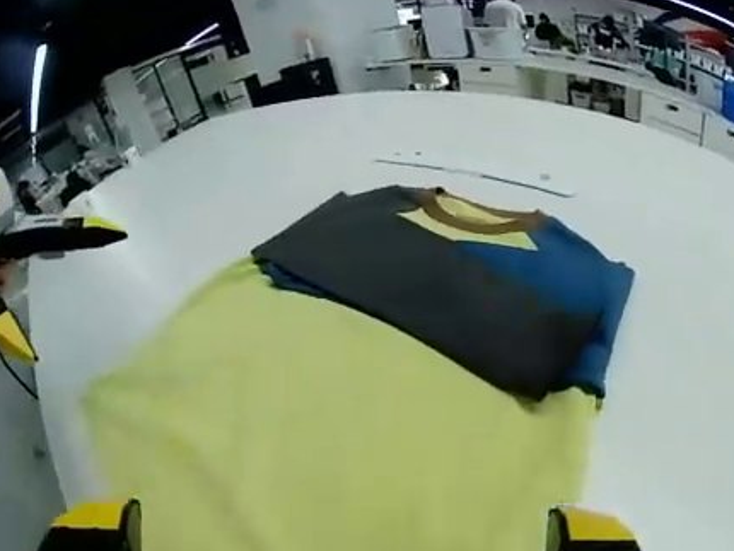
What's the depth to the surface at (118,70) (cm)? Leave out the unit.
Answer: 410.2
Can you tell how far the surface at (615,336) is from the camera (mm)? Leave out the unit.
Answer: 217
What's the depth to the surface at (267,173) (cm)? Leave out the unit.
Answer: 61.8
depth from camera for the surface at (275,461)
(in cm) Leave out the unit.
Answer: 18.7
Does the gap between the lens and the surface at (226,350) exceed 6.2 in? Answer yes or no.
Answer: yes
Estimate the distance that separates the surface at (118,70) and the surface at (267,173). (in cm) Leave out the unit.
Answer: 605.3
